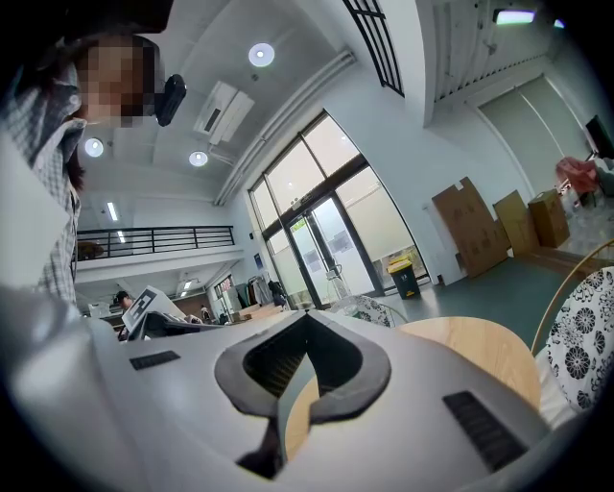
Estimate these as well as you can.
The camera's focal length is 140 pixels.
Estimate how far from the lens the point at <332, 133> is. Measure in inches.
It's roughly 115.4 in from the lens.
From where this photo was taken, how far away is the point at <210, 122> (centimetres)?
The camera is 223.1 cm from the point at <210, 122>.
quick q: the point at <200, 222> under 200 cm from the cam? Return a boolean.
false
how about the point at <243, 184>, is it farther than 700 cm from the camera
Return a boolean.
false
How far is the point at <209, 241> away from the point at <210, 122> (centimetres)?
Looks like 335.8 cm.
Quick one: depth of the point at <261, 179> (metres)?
I'd say 4.395 m.
